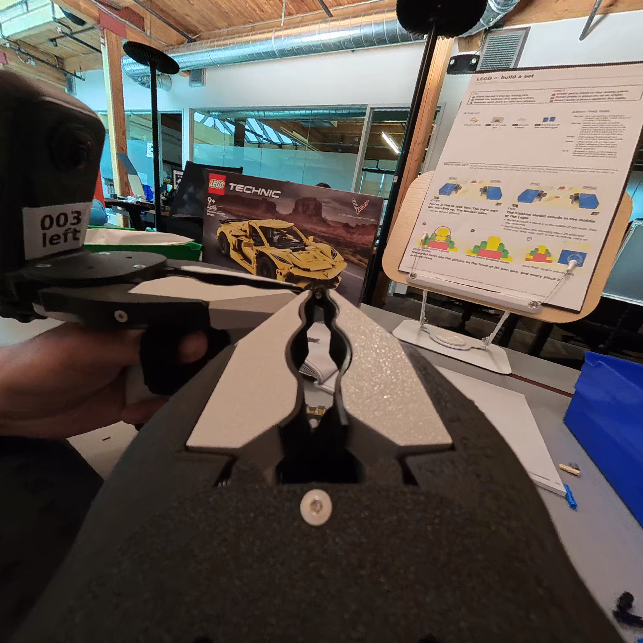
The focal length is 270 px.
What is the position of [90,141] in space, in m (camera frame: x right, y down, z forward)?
(-0.122, -0.095, 0.142)

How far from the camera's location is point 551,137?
470mm

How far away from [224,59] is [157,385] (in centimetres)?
509.0

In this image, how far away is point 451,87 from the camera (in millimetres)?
3140

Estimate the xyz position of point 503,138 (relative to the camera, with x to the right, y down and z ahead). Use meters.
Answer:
(0.339, -0.340, 0.502)

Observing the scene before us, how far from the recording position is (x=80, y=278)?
13.0 centimetres

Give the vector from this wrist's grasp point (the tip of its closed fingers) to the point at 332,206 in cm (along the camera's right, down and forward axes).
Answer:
(2.3, -21.4, 38.3)

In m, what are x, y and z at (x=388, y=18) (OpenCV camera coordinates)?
(0.635, -2.853, 2.540)

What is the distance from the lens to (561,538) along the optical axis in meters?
0.215

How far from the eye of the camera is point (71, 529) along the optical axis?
149 mm

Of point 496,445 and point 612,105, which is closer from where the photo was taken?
point 496,445

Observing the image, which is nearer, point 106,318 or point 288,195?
point 106,318

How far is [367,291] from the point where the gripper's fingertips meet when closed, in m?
1.733

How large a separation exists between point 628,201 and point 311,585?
636 millimetres

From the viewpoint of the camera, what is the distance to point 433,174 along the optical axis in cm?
53.9

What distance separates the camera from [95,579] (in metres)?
0.041

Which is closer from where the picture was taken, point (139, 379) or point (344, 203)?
point (139, 379)

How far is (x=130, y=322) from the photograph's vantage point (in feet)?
0.411

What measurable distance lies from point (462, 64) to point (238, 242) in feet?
13.118

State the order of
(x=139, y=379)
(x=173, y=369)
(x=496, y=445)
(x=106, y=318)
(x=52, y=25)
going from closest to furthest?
(x=496, y=445)
(x=106, y=318)
(x=173, y=369)
(x=139, y=379)
(x=52, y=25)

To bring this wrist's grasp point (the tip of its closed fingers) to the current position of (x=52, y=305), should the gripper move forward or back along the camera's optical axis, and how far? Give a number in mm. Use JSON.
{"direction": "back", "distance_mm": 29}

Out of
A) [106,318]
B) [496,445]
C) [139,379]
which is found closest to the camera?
[496,445]

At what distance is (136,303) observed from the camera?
12.2 centimetres

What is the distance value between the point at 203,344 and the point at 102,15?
649.7 cm

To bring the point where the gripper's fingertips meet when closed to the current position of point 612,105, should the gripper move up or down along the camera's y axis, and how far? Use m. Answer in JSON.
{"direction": "up", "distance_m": 0.344}

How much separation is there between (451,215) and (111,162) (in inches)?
253.84

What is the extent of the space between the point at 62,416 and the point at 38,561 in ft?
0.233
